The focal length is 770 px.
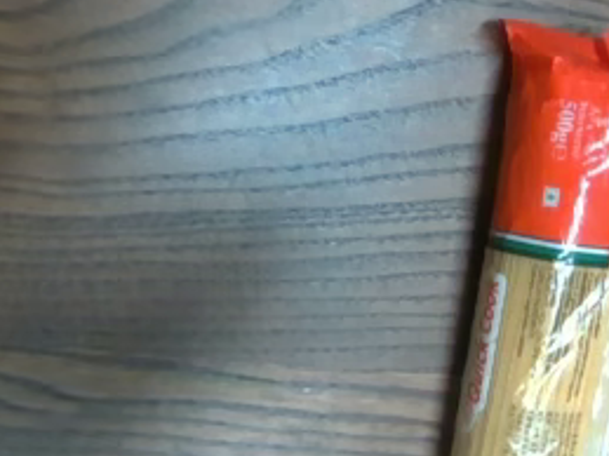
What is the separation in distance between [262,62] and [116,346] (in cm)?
9.6

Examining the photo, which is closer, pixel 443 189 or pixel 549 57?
pixel 549 57

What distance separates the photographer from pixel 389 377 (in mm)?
250

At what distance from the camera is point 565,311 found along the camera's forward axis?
0.746 ft

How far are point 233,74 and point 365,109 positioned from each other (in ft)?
0.14

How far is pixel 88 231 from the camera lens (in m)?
0.22

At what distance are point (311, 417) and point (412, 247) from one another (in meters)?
0.06

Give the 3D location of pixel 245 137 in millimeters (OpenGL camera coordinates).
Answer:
(-18, 27, -229)

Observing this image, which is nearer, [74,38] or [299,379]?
[74,38]

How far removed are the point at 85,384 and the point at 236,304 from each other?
0.05 meters

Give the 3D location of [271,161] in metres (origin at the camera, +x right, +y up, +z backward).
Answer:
(-0.010, 0.020, -0.232)

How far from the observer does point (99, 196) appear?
0.728 feet

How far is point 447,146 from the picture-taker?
243mm

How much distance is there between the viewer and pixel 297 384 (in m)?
0.24

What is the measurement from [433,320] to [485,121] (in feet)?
0.22

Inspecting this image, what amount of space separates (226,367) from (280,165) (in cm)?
6.4

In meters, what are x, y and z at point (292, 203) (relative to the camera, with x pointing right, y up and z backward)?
(-0.004, 0.008, -0.235)

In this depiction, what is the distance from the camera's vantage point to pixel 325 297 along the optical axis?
0.24 m

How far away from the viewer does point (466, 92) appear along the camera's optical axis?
0.793 ft

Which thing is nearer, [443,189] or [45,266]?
[45,266]

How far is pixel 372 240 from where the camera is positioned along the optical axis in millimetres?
242
